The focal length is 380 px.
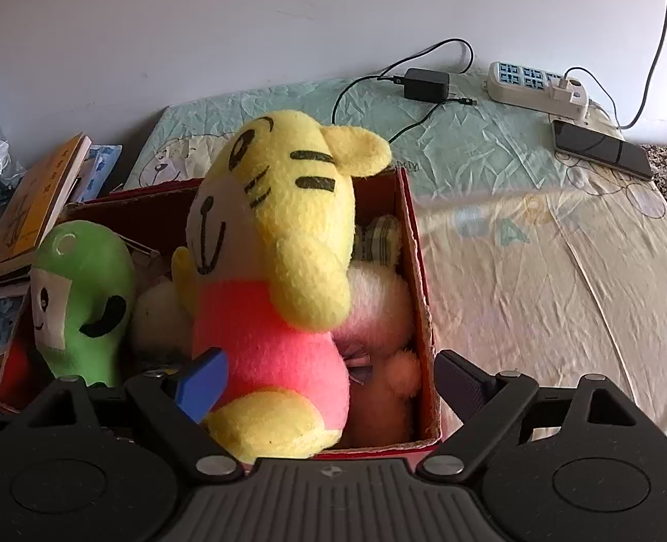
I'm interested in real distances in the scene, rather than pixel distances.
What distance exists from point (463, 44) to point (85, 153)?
0.66m

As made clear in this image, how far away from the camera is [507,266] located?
35.7 centimetres

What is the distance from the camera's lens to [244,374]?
0.16 m

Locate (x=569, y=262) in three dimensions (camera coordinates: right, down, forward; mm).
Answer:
(244, -7, 351)

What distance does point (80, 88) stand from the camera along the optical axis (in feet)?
1.81

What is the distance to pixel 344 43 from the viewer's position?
545 millimetres

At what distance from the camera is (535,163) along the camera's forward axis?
1.435 ft

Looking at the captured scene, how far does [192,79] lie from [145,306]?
1.652 ft

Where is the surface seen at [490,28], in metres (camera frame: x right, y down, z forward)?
(0.260, -0.396, 0.512)

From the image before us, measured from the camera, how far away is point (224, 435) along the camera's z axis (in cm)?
12.9

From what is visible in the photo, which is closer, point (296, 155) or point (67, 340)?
point (296, 155)

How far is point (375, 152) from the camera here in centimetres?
16.9

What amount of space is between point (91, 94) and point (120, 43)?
0.13 metres

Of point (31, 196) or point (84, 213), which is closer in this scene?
point (84, 213)

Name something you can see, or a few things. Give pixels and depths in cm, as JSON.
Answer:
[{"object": "bed", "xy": [565, 285], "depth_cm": 33.6}, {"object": "power strip", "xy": [534, 87], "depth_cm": 48.6}, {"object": "yellow tiger plush", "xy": [279, 285], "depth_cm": 14.5}]

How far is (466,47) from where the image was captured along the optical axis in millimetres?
546

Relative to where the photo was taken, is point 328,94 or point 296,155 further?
point 328,94

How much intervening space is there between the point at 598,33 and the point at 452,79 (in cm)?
32.1
